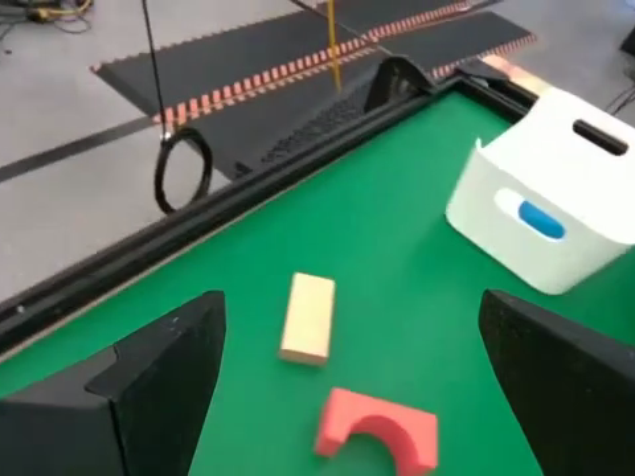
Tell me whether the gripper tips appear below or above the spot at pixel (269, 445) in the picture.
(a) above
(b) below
a
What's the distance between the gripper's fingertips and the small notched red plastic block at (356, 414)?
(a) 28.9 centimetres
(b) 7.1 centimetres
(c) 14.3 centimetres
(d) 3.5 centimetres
c
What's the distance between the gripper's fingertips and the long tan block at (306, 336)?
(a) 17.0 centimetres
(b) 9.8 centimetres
a
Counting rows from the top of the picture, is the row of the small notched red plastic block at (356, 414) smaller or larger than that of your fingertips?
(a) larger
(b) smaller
a
